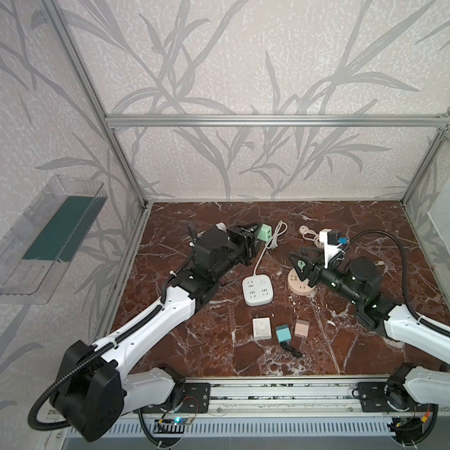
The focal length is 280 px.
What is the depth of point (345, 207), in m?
1.226
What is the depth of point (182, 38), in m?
0.795
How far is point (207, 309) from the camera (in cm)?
92.2
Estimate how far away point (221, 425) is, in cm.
71.6
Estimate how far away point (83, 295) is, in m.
0.886
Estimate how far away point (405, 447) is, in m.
0.682
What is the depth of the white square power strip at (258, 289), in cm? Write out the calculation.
Real size: about 10.3 cm
Opposite edges: (255, 274), (260, 304)
Size in the image = sqrt((260 - 255)^2 + (304 - 274)^2) = 30 px
Depth = focal length * real size / size in the image = 280 * 10.3 / 30 = 96.1 cm
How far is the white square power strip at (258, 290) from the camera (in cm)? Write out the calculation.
Real size: about 10.1 cm
Opposite edges: (243, 292), (272, 287)
Size in the image = sqrt((272 - 243)^2 + (292 - 287)^2) = 29 px
Depth = focal length * real size / size in the image = 280 * 10.1 / 29 = 97.5 cm
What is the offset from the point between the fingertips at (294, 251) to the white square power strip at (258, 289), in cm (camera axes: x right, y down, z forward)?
-10.2, 14.8, 18.1
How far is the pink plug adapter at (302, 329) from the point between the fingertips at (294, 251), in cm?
27.8
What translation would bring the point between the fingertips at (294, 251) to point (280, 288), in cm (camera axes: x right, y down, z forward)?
-2.5, 15.0, 21.6
